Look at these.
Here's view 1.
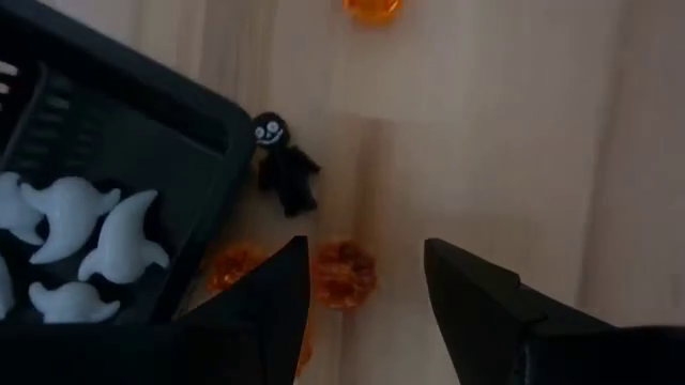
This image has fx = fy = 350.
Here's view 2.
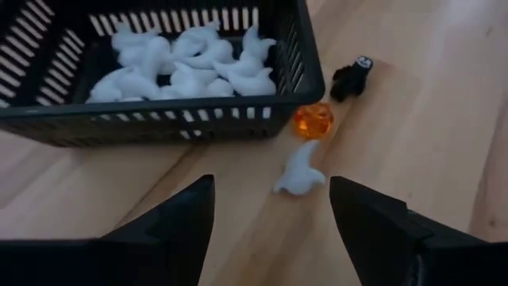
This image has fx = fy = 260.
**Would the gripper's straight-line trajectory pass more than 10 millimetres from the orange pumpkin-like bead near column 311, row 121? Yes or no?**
Yes

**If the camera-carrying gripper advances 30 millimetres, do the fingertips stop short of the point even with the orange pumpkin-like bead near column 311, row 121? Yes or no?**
Yes

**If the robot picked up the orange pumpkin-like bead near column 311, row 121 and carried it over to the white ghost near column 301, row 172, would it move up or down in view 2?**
Down

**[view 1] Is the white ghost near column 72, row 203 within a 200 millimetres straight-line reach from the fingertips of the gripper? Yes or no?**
Yes

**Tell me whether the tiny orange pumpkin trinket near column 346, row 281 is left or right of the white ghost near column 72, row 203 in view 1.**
Right

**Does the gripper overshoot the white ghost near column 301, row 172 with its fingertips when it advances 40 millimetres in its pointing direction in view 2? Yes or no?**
Yes

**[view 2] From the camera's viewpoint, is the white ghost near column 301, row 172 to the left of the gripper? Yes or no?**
No

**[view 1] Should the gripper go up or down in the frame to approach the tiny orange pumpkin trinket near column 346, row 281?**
Down

